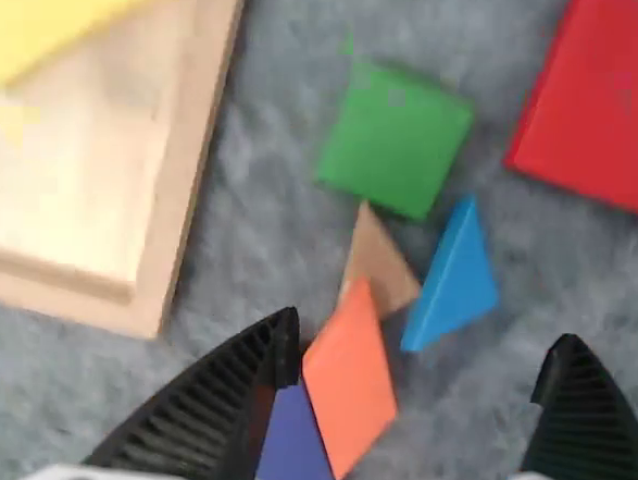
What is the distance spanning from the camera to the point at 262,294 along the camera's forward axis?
157 mm

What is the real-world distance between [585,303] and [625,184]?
39 millimetres

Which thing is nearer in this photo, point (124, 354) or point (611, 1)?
point (611, 1)

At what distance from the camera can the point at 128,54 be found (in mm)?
136

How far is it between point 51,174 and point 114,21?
0.156ft

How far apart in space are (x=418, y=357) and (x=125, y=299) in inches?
3.75

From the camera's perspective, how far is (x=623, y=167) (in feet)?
0.467

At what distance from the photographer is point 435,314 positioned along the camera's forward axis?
150 millimetres

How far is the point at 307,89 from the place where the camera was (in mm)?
143

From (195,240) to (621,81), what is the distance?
0.436 ft

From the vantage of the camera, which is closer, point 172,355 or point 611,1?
point 611,1

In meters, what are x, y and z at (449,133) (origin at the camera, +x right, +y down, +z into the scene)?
(0.037, -0.030, 0.140)

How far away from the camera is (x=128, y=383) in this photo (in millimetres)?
164

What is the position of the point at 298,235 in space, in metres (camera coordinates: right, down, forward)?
(-0.006, -0.001, 0.153)

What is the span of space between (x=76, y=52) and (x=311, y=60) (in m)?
0.064

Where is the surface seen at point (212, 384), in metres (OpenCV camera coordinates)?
(-0.021, 0.028, 0.096)

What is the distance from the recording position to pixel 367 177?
0.467ft

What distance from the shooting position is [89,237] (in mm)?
152

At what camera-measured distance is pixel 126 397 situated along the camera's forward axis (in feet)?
0.544

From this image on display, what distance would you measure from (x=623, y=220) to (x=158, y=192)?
0.464ft
